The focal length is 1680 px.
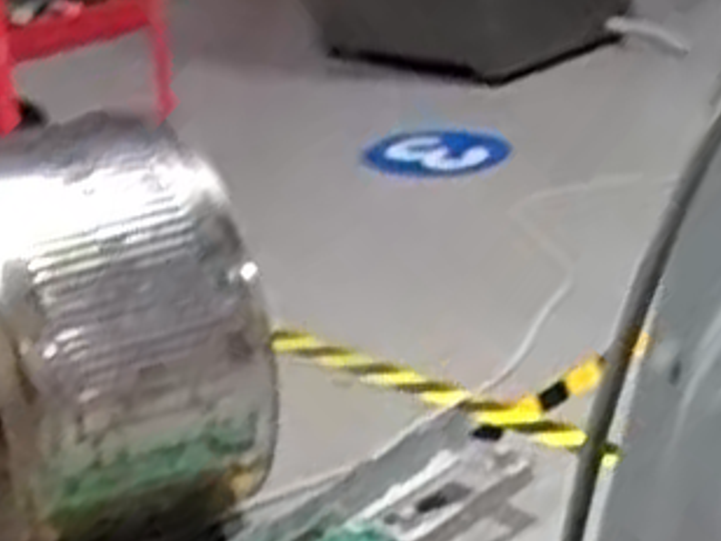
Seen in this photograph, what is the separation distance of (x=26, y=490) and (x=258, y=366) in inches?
11.33

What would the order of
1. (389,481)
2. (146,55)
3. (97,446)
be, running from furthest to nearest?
(146,55) → (389,481) → (97,446)

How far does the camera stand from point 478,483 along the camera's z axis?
6.260ft

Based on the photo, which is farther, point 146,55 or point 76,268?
point 146,55

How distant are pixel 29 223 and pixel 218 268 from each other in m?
0.199

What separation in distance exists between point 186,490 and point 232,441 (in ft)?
0.243

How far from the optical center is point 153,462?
1.755 metres

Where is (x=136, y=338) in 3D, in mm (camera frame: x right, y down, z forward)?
(-224, 68, 1694)

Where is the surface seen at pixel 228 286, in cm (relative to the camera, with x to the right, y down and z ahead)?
(-13.7, 1.7, 175.1)

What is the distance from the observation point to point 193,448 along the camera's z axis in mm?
1775

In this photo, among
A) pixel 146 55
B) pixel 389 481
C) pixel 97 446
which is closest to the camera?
pixel 97 446

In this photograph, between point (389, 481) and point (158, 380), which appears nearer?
point (158, 380)

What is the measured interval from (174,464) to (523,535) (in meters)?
0.389

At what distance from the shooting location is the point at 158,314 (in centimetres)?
171.5

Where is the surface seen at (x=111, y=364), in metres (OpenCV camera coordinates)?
(-0.248, 0.093, 1.678)

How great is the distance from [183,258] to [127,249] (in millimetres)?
58

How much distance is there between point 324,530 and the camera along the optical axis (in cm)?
183.3

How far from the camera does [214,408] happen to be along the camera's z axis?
1.775 metres

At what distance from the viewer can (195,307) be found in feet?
5.719

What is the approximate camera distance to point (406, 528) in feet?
6.049

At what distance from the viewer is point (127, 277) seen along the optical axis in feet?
5.629

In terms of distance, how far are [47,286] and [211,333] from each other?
18.1 cm

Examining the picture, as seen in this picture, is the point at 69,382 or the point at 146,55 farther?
the point at 146,55
